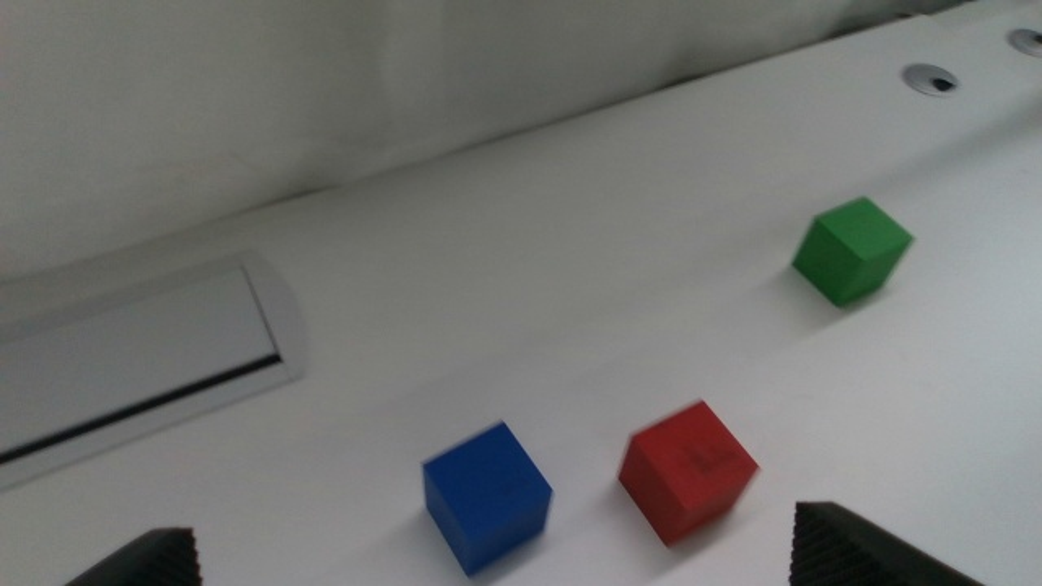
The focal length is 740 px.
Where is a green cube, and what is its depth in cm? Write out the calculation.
Pixel: (855, 241)
Edge pixels: (818, 288), (882, 212)
Apparent size = sqrt((882 - 818)^2 + (288 - 212)^2) = 99 px
True size ≈ 6.4 cm
Depth = focal length * true size / apparent size = 740 * 6.4 / 99 = 47.8 cm
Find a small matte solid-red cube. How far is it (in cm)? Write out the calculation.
Pixel: (689, 466)
Edge pixels: (637, 503), (732, 437)
Apparent size = sqrt((732 - 637)^2 + (503 - 437)^2) = 116 px
True size ≈ 6.3 cm
Depth = focal length * true size / apparent size = 740 * 6.3 / 116 = 40.2 cm
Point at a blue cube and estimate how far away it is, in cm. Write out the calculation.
Pixel: (485, 489)
Edge pixels: (457, 445), (517, 546)
Apparent size = sqrt((517 - 457)^2 + (546 - 445)^2) = 117 px
True size ≈ 6.1 cm
Depth = focal length * true size / apparent size = 740 * 6.1 / 117 = 38.6 cm
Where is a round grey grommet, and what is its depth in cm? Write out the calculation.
Pixel: (932, 80)
Edge pixels: (902, 75), (958, 84)
Apparent size = sqrt((958 - 902)^2 + (84 - 75)^2) = 57 px
True size ≈ 5.2 cm
Depth = focal length * true size / apparent size = 740 * 5.2 / 57 = 67.5 cm
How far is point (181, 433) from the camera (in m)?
0.434
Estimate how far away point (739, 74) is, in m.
0.639
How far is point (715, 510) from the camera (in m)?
0.385
